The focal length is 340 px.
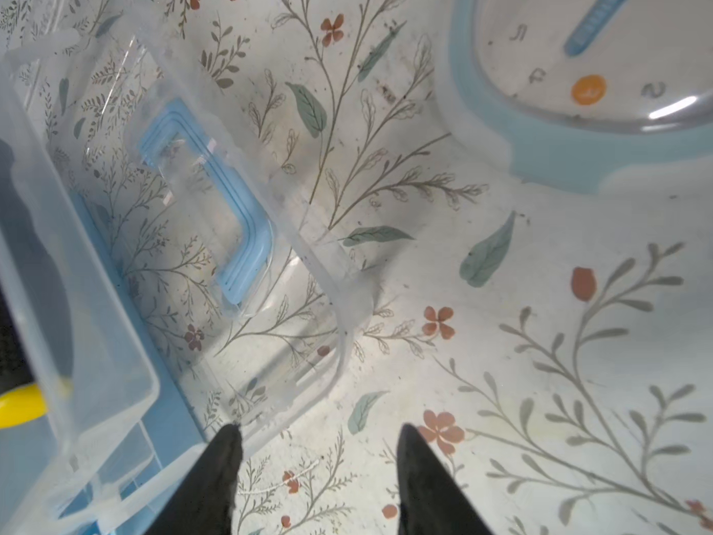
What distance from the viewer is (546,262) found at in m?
0.139

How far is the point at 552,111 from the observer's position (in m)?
0.106

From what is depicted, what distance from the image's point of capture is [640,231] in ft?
0.416

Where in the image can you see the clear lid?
(297, 321)

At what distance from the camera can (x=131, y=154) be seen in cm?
24.0

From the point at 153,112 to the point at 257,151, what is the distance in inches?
4.01

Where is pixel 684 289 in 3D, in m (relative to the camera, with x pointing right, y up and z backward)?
(0.105, -0.006, -0.124)

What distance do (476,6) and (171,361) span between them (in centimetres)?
26.0

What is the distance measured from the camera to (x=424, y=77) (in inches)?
5.88

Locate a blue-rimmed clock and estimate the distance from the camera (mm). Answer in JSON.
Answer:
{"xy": [632, 55], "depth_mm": 100}

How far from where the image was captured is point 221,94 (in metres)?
0.198

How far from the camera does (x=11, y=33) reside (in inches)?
12.04

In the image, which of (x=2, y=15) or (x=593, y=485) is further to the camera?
(x=2, y=15)

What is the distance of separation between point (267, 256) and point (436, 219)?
0.096 meters

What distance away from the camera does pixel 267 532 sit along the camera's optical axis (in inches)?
8.54

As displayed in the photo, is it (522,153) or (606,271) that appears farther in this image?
(606,271)

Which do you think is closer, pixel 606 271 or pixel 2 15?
pixel 606 271

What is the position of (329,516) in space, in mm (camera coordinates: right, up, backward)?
(-16, -127, -195)

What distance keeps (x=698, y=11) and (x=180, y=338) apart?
0.906ft
